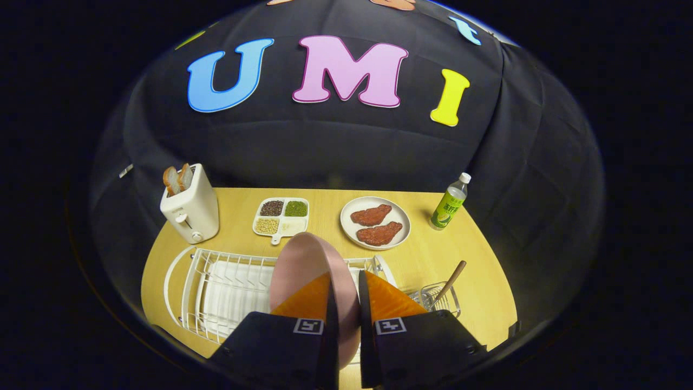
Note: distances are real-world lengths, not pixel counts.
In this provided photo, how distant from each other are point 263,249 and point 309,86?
54.1cm

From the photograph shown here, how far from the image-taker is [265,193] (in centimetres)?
55.9

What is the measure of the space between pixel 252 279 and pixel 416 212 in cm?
52.5

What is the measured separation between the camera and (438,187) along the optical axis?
840 mm

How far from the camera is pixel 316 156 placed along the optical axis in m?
0.60

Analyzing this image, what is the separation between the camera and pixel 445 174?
0.79 m

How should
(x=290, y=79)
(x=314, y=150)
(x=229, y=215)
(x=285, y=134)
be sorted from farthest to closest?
(x=314, y=150) > (x=285, y=134) > (x=229, y=215) > (x=290, y=79)

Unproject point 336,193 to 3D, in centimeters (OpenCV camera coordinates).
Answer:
(-5.0, -3.5, 59.3)

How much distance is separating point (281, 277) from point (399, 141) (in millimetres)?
619

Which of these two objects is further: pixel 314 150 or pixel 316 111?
pixel 314 150

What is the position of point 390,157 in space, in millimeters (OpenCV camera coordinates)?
(150, -199, 658)

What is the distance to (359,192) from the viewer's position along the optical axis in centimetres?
61.4

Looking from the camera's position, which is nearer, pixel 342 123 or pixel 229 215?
pixel 229 215

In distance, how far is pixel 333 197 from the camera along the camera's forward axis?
0.57 m

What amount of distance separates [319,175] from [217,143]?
42.1 cm

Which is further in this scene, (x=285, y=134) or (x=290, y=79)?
(x=285, y=134)

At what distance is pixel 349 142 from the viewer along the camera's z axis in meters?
0.58

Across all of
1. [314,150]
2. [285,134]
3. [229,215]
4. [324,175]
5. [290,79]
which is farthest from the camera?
[324,175]

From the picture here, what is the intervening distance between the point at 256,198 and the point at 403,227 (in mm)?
476

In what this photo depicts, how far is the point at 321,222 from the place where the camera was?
1.588 feet

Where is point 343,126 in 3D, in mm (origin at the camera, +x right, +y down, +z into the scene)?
(-26, -286, 536)

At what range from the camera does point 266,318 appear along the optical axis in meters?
0.06

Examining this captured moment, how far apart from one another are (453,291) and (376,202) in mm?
369
